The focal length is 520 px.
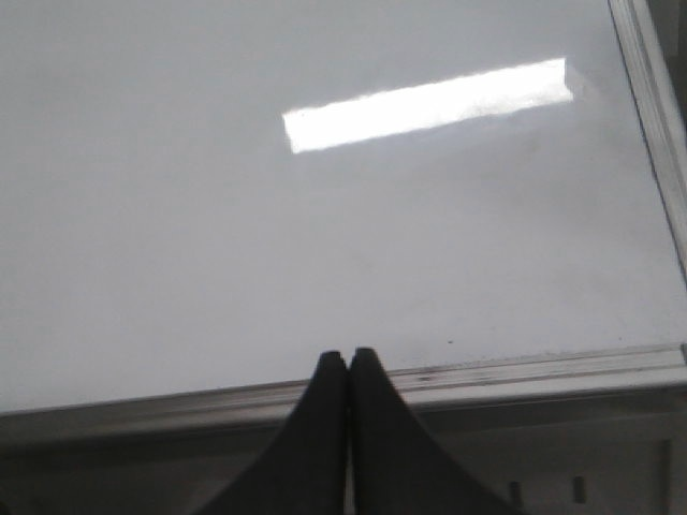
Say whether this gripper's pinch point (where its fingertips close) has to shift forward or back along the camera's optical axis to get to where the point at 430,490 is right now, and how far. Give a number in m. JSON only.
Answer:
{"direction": "back", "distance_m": 0.052}

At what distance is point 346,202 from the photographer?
0.303 m

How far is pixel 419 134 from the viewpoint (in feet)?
1.005

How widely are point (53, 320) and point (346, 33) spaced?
250mm

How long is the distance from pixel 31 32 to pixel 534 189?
36.1cm

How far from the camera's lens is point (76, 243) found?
0.327m

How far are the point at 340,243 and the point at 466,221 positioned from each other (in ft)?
0.231

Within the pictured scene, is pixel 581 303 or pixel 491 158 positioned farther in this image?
pixel 491 158

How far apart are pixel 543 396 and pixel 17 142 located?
14.17 inches

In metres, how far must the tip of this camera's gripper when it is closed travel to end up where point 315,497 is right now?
0.053

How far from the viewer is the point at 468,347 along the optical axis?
0.882 ft

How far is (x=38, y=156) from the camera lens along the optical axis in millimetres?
349

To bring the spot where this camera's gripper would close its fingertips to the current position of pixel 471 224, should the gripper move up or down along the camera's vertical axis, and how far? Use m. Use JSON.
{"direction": "up", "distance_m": 0.044}

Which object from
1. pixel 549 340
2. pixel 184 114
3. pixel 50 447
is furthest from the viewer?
pixel 184 114

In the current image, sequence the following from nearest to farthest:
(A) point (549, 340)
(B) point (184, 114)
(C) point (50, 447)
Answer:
(A) point (549, 340) < (C) point (50, 447) < (B) point (184, 114)

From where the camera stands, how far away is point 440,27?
0.322 meters

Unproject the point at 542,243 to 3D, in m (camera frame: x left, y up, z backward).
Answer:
(-0.102, 0.002, -0.276)

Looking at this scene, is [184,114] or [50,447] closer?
[50,447]

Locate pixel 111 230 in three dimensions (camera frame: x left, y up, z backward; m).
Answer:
(0.146, 0.010, -0.325)

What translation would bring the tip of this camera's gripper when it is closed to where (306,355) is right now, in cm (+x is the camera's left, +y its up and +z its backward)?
(2.3, -2.7, -16.6)

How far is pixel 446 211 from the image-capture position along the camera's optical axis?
11.44 inches

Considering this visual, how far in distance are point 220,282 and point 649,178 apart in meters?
0.238

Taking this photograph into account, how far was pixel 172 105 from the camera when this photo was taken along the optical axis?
0.342 meters

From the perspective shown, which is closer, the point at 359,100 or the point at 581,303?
the point at 581,303

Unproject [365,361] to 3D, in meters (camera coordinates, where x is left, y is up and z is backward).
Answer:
(-0.004, -0.023, -0.105)

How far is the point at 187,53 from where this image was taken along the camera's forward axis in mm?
351

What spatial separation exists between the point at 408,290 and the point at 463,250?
36mm
